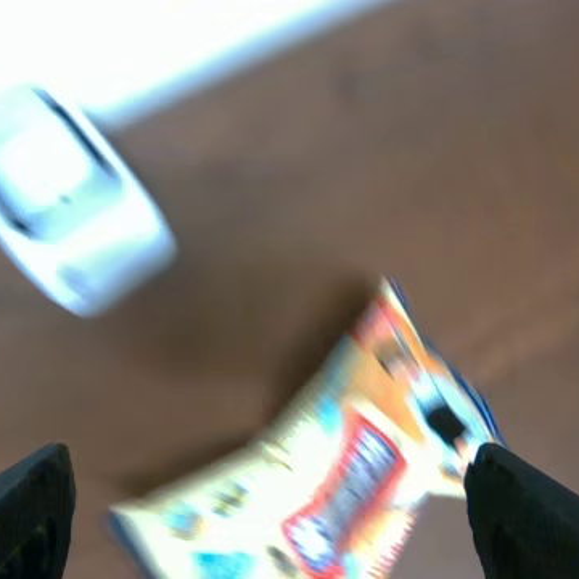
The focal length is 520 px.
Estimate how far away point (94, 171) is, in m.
0.34
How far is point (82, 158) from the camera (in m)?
0.34
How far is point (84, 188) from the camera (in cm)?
33.2
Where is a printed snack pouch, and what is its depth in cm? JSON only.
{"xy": [303, 507], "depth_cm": 27.1}
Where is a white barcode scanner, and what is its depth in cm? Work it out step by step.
Pixel: (49, 185)
Edge pixels: (1, 243), (116, 152)
Apparent size = sqrt((116 - 1)**2 + (243 - 152)**2) = 147 px
Physical size ~ 9.1 cm
Distance from the camera = focal length * physical size / apparent size = 520 * 9.1 / 147 = 32.2 cm
